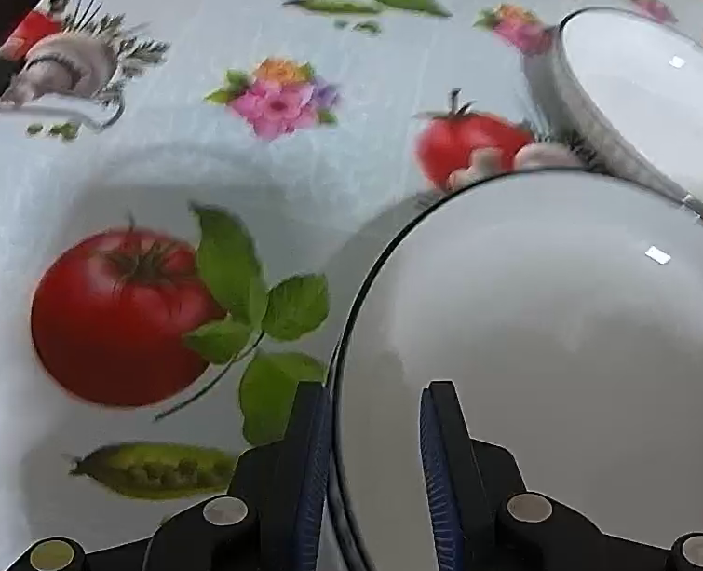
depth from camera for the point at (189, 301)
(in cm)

Its depth is about 18.9 cm.

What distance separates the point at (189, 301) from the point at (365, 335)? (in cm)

approx 7.2 cm

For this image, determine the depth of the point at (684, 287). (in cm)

About 18.5 cm.

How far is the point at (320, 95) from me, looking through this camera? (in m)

0.252 m.

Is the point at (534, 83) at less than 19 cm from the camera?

No

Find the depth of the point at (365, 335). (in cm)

14.7 cm, roughly.

